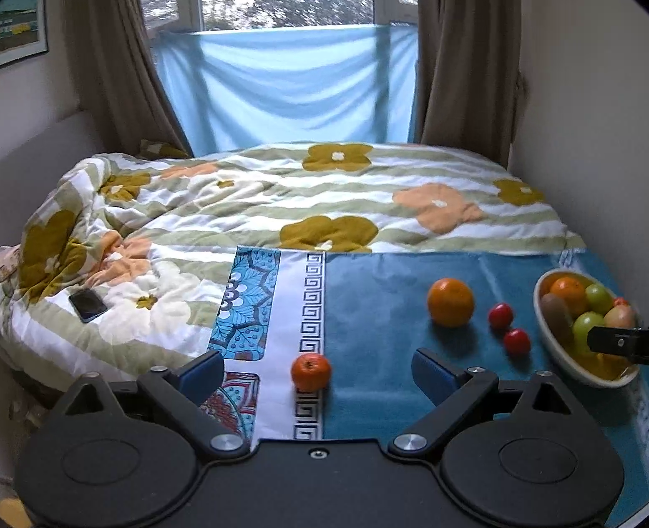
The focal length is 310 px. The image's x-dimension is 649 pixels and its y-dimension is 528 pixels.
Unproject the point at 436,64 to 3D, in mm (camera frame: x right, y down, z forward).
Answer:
(510, -918, 1147)

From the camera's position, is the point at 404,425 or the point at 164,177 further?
the point at 164,177

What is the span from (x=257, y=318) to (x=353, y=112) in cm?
142.2

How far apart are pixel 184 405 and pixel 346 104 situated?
1624 mm

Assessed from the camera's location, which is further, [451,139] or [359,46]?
[451,139]

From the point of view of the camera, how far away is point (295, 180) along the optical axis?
1.06 meters

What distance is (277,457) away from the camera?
0.06m

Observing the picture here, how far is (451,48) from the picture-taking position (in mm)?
1077

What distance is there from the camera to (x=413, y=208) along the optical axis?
0.89 meters

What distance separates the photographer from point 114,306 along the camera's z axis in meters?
0.62

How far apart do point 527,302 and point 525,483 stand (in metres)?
0.40

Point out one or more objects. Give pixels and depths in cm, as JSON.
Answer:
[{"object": "small tangerine", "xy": [310, 372], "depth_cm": 27.1}, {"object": "cloth", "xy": [374, 294], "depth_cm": 38.5}]

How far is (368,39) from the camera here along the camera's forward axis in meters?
1.22

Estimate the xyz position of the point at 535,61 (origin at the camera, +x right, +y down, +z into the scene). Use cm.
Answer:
(95.2, -93.3, 93.2)

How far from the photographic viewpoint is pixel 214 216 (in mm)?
907

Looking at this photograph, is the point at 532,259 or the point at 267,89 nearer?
the point at 532,259

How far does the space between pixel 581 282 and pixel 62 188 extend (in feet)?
4.05

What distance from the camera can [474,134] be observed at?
1.37m
